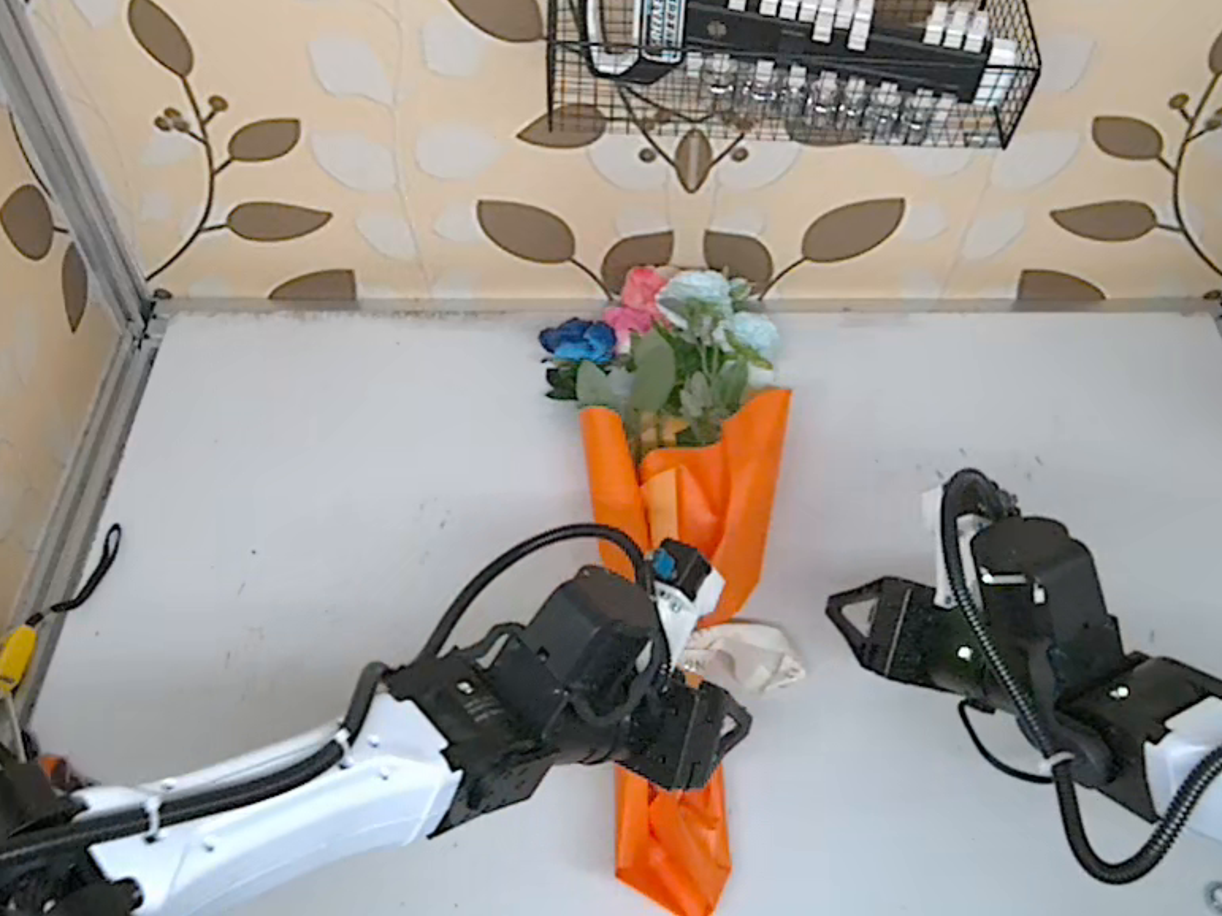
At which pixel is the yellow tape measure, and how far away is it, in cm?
(7, 669), 97.5 cm
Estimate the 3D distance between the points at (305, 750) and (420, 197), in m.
0.733
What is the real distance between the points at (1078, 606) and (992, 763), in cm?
15.8
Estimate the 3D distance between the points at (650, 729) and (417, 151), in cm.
64.5
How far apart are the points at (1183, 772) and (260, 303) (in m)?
1.002
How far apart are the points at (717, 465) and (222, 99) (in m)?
0.567
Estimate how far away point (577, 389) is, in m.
1.092
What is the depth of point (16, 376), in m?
1.064
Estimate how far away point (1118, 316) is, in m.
1.233
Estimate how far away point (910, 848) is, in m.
0.870
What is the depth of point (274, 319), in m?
1.236
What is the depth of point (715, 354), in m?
1.152
